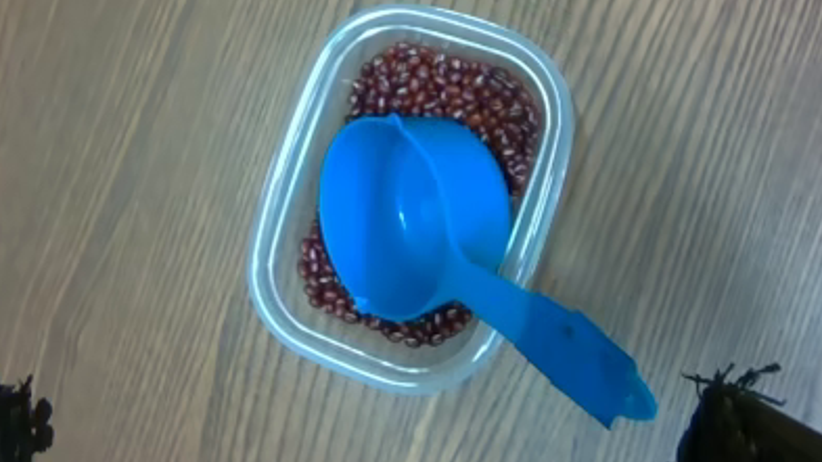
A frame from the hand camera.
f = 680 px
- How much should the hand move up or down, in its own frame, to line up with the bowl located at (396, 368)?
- The gripper's vertical error to the bowl located at (396, 368), expressed in its own frame, is 12.9 centimetres down.
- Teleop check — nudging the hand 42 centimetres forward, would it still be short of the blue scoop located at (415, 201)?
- No.
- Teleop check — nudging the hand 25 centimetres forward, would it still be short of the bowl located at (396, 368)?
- No.
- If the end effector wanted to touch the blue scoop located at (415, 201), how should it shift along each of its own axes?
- Move the gripper 2.2 centimetres right, 7.2 centimetres down and 20.4 centimetres forward.
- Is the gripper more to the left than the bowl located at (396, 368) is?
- Yes.
